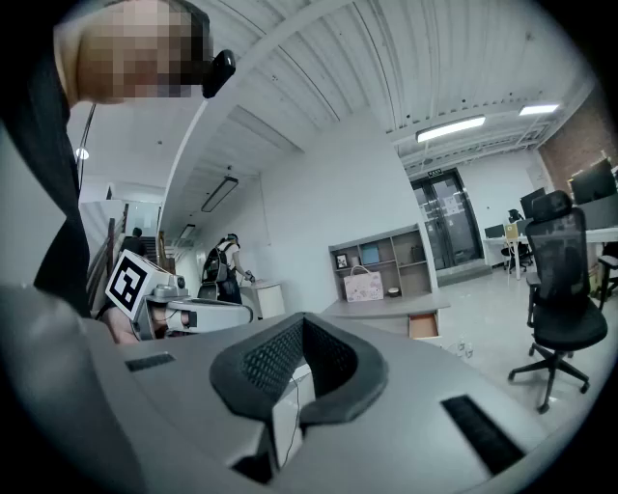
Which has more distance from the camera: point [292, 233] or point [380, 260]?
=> Point [292, 233] is the more distant one.
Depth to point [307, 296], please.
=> Roughly 1.77 metres from the viewpoint.
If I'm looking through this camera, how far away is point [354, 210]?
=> It's roughly 1.47 metres from the lens.
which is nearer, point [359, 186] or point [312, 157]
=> That would be point [359, 186].
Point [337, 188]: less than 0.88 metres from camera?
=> Nope
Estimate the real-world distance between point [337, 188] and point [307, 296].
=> Estimated: 1.36 metres.
